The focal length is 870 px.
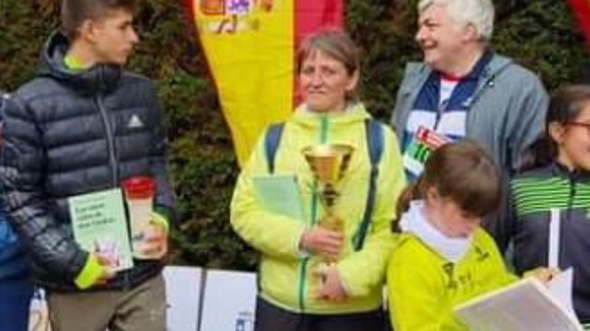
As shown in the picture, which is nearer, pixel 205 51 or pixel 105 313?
pixel 105 313

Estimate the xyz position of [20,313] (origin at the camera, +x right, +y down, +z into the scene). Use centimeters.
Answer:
(-111, 60, 344)

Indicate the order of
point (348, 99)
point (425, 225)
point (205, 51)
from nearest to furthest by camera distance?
1. point (425, 225)
2. point (348, 99)
3. point (205, 51)

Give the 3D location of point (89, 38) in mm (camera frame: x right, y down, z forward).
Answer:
(-722, -446, 2997)

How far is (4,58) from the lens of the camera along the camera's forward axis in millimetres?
5421

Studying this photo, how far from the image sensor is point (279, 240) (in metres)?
2.93

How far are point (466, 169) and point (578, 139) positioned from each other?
0.53 metres

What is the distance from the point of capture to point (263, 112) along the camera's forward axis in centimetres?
484

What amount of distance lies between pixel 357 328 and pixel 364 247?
0.96 ft

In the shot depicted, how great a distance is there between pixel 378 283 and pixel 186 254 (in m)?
2.61

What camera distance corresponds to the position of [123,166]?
3075mm

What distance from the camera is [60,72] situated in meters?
2.96

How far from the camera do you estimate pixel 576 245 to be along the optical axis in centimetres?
291

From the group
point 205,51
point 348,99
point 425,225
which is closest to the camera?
point 425,225

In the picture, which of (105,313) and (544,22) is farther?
(544,22)

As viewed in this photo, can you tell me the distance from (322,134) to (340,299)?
56cm

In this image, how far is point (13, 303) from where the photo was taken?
3.40 m

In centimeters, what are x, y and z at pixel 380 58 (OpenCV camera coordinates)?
(49, -63, 519)

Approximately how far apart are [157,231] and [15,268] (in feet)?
2.29

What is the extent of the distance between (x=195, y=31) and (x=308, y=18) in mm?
739

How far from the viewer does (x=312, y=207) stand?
9.96 feet

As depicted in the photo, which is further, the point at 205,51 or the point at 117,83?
the point at 205,51

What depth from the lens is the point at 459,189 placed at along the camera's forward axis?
2595 mm
